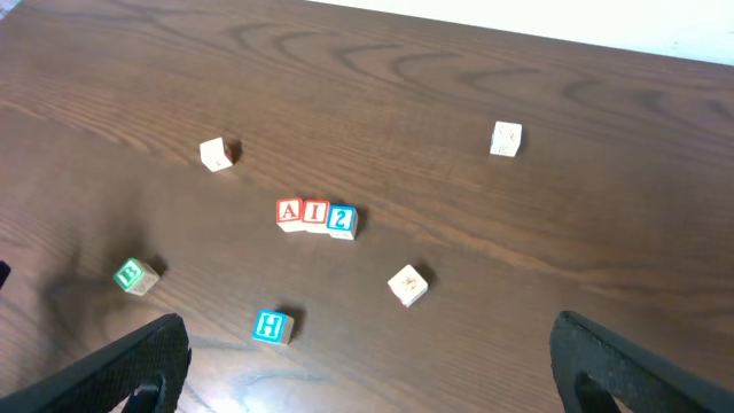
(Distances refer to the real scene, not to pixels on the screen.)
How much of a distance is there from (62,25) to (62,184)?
0.375 metres

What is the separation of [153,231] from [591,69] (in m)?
0.629

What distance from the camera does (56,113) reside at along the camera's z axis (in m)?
0.608

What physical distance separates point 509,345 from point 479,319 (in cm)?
3.8

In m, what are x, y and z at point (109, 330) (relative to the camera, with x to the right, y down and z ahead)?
(-0.304, 0.151, 0.441)

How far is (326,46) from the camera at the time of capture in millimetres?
588

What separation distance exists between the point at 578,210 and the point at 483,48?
273mm

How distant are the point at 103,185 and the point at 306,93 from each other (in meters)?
0.322

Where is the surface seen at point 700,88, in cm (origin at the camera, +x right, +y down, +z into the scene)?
(42.7, -14.7, 46.8)

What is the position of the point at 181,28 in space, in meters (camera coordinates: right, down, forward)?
(-0.322, -0.313, 0.655)

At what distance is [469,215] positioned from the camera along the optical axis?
44.1cm

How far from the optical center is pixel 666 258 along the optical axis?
15.39 inches

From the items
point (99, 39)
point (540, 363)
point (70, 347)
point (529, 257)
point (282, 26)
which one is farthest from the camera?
point (99, 39)

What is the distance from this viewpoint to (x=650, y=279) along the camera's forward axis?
1.262ft

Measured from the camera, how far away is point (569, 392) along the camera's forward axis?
8.4cm

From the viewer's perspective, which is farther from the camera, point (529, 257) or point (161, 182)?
point (161, 182)

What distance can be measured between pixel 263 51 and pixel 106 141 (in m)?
0.280

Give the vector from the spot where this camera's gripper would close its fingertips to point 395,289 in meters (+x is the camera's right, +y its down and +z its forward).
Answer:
(0.033, 0.054, 0.293)

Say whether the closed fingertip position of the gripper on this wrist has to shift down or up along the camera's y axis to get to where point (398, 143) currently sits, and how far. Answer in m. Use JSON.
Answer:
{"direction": "up", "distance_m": 0.115}

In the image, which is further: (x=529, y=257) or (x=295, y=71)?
(x=295, y=71)

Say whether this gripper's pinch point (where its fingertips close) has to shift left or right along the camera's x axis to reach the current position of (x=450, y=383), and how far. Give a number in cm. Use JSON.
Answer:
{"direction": "right", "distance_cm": 8.7}

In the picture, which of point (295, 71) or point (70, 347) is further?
point (295, 71)

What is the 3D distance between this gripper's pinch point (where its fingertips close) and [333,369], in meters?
0.328

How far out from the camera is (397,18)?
0.593 m

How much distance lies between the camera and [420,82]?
1.750ft

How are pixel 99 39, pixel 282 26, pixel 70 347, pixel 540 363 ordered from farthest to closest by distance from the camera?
pixel 99 39 > pixel 282 26 > pixel 70 347 > pixel 540 363

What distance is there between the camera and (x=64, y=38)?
27.11 inches
